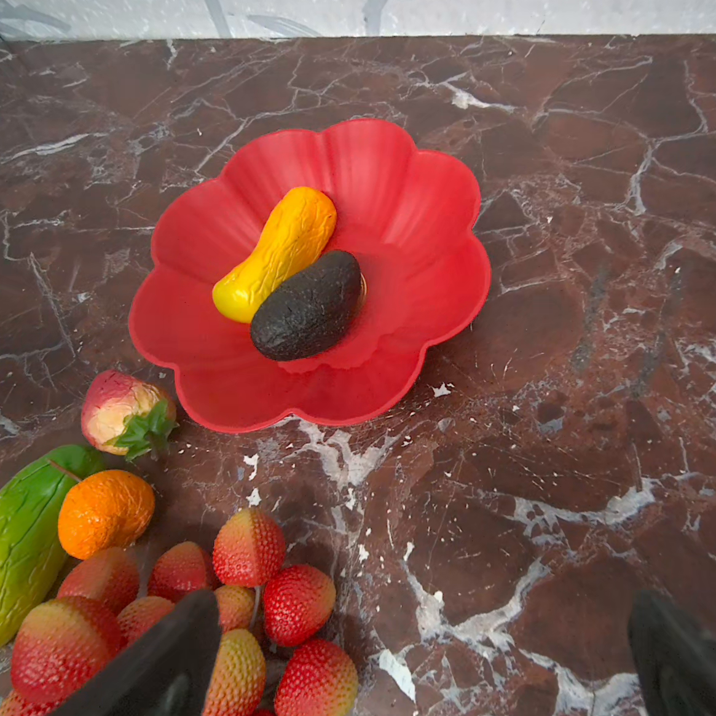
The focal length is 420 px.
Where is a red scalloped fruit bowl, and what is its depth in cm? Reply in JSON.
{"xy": [406, 191], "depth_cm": 33.5}
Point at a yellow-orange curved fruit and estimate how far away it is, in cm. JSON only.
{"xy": [279, 252], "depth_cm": 30.7}
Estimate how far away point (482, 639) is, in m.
0.230
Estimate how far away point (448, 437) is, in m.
0.278
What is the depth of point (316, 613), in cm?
21.8
